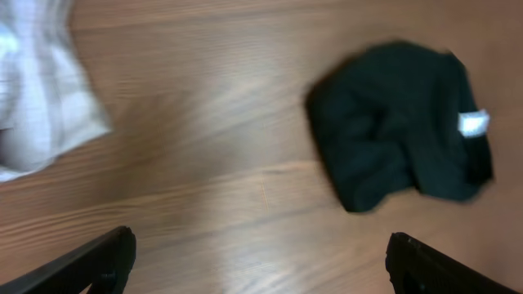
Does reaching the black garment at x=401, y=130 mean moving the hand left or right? right
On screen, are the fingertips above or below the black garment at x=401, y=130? below
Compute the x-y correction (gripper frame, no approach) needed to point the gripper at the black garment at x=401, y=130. right: 177 mm, then down: 56 mm
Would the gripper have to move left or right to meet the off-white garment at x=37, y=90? left
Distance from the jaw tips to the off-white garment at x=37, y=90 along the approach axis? 211 mm
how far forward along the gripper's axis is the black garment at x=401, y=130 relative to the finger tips 241 mm
